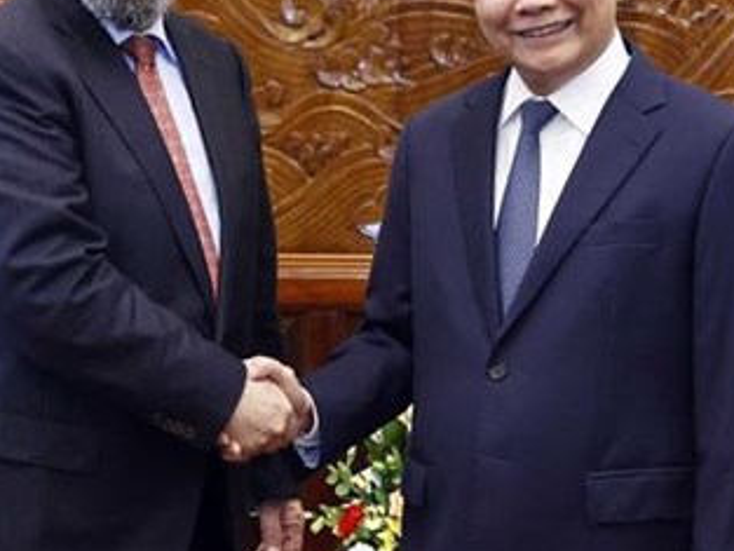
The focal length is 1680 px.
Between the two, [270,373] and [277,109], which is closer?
[270,373]

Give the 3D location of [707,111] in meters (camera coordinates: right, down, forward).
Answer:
(0.37, -0.18, 1.85)

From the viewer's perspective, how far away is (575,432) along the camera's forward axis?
1.77m

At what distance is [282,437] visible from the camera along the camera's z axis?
1912 millimetres

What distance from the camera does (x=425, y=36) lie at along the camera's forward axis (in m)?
3.19

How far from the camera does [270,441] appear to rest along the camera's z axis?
75.0 inches

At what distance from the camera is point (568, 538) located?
5.80 ft

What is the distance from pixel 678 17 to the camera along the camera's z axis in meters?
3.20

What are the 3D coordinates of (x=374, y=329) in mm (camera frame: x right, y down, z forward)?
(9, 67, 2092)

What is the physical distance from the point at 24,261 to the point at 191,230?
222mm

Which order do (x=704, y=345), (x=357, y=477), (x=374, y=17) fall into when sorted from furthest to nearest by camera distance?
(x=374, y=17) > (x=357, y=477) > (x=704, y=345)

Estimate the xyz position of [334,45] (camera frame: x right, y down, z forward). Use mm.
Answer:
(-62, -436, 3182)

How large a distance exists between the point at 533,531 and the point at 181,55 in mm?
721

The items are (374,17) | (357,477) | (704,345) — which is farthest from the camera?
(374,17)

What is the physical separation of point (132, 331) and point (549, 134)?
0.52 m

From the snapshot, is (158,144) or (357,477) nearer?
(158,144)

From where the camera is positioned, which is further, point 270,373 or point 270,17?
point 270,17

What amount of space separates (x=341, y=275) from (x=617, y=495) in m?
1.47

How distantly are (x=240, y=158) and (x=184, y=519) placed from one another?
0.44m

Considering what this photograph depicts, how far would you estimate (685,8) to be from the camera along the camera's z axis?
3.20m

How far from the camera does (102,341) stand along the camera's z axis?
5.80ft

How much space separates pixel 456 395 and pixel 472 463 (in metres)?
0.08

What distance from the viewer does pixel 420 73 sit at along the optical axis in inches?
126
